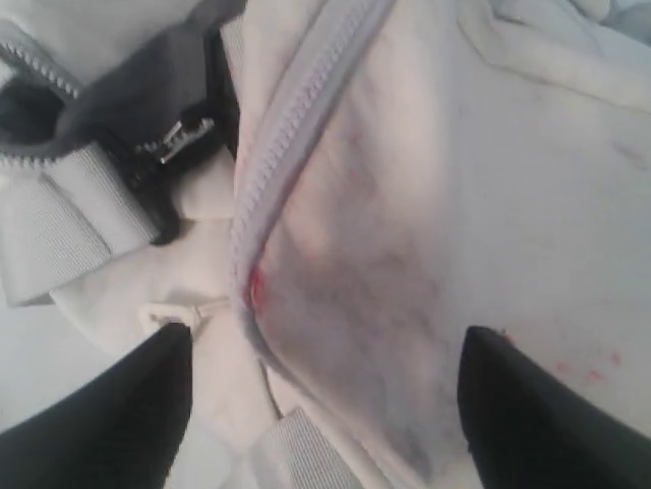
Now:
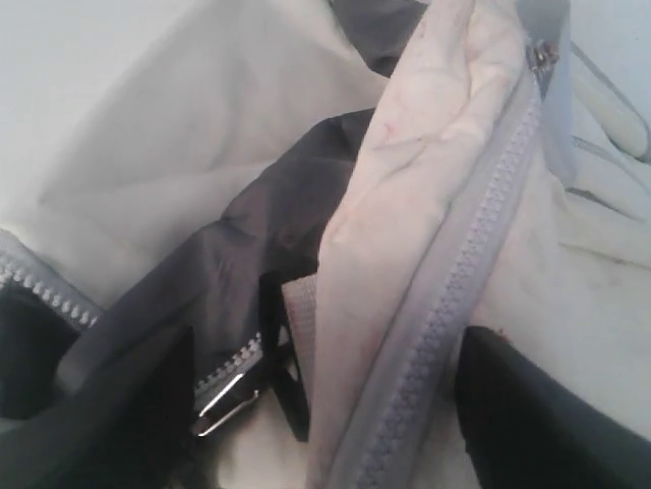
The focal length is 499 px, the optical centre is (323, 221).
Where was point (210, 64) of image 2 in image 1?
out of view
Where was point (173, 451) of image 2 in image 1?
on the gripper
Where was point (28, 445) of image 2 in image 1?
on the gripper
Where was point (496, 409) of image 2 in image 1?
on the gripper
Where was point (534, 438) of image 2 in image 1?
on the gripper
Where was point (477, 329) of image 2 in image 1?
on the gripper
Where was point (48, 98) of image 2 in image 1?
out of view
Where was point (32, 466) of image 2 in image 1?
on the gripper
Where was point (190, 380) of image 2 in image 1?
on the gripper
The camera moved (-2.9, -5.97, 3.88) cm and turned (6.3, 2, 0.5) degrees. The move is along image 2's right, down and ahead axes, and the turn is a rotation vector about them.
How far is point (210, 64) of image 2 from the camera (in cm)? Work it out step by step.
Same point in image 1: out of view, so can't triangulate
Depth by eye ~ 25.8 cm
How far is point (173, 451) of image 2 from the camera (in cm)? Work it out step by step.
Same point in image 1: it moves with the camera, so can't triangulate
Depth by eye ~ 10.5 cm
